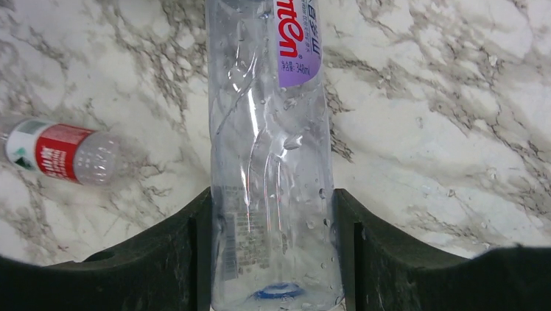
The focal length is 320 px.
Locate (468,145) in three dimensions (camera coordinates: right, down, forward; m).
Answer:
(0.197, -0.010, 0.314)

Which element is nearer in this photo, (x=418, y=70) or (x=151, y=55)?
(x=418, y=70)

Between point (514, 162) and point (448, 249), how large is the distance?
0.361 ft

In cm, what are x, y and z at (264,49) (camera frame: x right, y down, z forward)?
(-0.4, -4.3, 12.9)

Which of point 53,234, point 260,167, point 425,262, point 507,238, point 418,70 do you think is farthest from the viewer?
point 53,234

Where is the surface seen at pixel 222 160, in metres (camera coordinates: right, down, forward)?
(-0.020, 0.002, 0.124)

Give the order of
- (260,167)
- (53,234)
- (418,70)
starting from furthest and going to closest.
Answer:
(53,234)
(418,70)
(260,167)

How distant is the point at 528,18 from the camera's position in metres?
0.326

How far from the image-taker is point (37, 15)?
47.2cm

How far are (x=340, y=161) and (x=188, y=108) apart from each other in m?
0.193

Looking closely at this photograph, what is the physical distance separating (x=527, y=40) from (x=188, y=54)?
0.387 metres

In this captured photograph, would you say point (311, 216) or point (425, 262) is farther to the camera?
point (311, 216)

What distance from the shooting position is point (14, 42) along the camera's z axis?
47.1 cm

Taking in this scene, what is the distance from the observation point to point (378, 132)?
0.336m

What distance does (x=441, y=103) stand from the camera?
0.329 meters

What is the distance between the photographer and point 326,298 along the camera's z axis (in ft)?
0.372

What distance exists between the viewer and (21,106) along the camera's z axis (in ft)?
1.457

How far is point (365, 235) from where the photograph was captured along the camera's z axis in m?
0.088

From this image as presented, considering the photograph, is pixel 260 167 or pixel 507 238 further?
pixel 507 238

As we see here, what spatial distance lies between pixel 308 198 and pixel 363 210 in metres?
0.021

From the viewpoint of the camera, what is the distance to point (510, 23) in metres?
0.330

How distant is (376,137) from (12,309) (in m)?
0.329

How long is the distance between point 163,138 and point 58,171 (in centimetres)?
11.0
